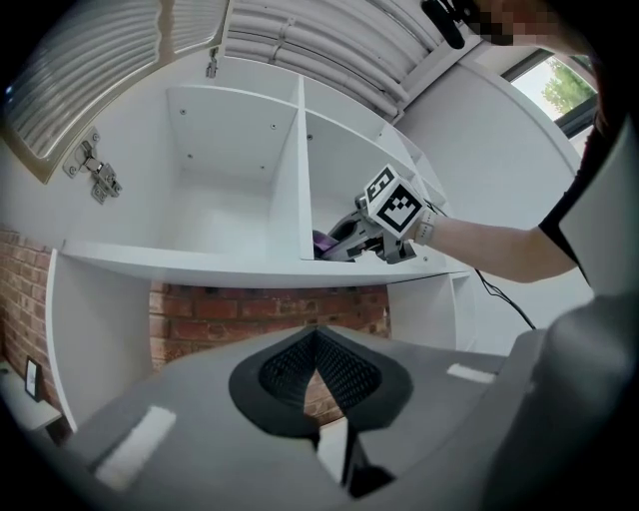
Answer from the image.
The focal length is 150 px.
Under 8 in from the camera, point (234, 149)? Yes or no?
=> No.
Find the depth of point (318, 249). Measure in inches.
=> 10.8
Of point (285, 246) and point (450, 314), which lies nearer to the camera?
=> point (285, 246)
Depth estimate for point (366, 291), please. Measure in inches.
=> 22.6
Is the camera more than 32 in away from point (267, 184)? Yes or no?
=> No.
